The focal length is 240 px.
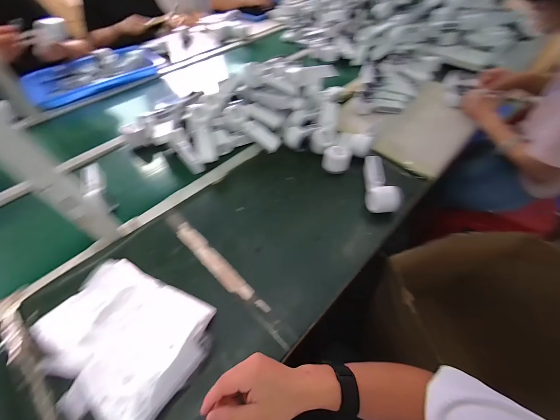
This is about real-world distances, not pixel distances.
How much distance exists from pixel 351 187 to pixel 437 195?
0.479m

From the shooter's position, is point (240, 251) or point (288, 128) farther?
point (288, 128)

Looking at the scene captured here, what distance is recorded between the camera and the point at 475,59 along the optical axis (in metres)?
0.925

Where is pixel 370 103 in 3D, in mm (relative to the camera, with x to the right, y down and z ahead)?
(287, -338, 750)

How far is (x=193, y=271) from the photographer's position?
0.474 meters

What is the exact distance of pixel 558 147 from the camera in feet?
1.679

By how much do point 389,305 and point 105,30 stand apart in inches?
68.86

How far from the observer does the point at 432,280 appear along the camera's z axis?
85.4 cm

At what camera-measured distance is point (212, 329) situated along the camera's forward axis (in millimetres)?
415

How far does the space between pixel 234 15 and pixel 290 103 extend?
1.077 meters

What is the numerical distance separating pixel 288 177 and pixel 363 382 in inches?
17.69

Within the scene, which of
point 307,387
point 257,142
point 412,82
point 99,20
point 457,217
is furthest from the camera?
point 99,20

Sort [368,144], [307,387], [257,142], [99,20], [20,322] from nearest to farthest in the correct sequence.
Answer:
1. [307,387]
2. [20,322]
3. [368,144]
4. [257,142]
5. [99,20]

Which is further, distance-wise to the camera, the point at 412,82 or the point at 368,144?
the point at 412,82

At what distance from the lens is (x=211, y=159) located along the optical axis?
24.66 inches

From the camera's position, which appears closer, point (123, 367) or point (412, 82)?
point (123, 367)

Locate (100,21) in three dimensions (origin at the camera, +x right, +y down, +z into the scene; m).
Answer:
(-0.955, -1.006, 1.266)

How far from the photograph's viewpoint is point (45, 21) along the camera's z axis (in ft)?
2.703

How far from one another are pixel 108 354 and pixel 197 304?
0.437 ft

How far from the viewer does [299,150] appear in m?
0.665

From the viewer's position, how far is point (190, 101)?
730 mm

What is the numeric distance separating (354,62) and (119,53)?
3.289 ft

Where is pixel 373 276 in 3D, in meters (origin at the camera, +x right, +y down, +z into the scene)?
(0.280, 0.200, 0.714)
